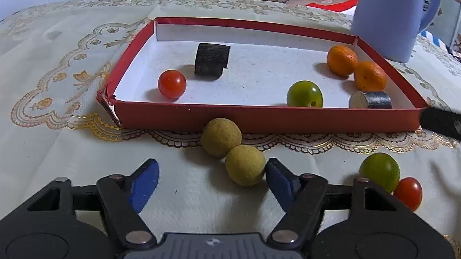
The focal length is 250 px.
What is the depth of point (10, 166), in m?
0.147
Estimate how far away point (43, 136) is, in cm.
17.9
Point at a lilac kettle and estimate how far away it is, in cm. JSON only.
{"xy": [389, 18], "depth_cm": 35.4}
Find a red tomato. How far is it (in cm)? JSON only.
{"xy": [173, 83], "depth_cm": 21.9}
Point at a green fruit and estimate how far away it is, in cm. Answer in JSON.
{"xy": [378, 167], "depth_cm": 14.2}
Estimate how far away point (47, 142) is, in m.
0.174
